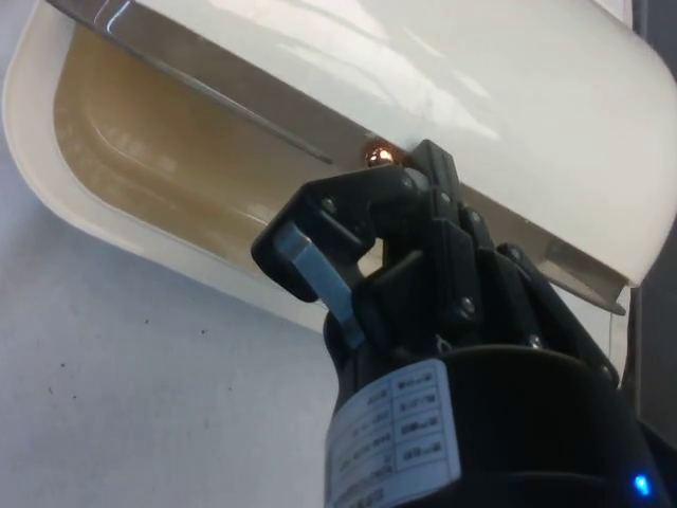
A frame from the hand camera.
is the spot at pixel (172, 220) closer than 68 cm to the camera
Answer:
yes
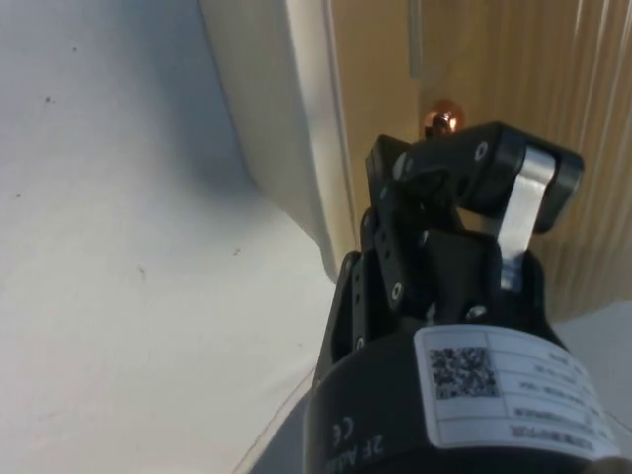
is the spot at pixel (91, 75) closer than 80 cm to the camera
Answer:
yes
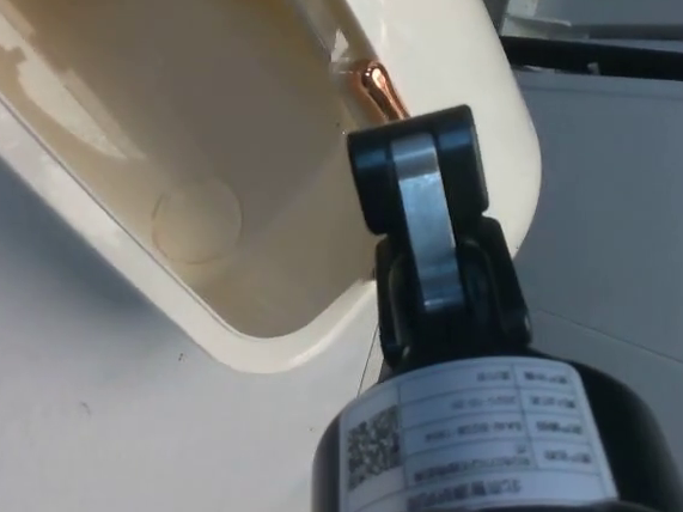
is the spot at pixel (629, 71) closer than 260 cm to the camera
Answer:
yes
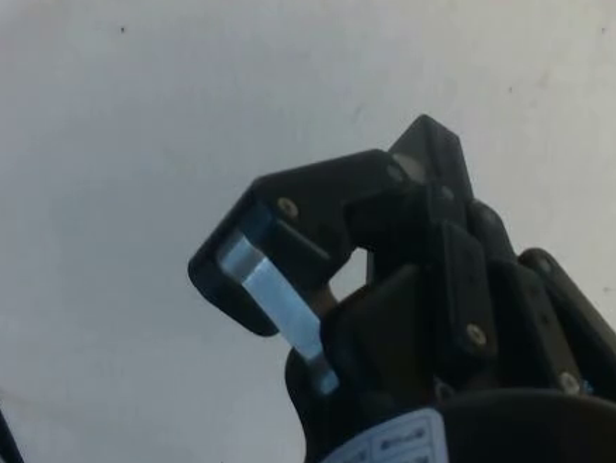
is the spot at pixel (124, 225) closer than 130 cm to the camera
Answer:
yes
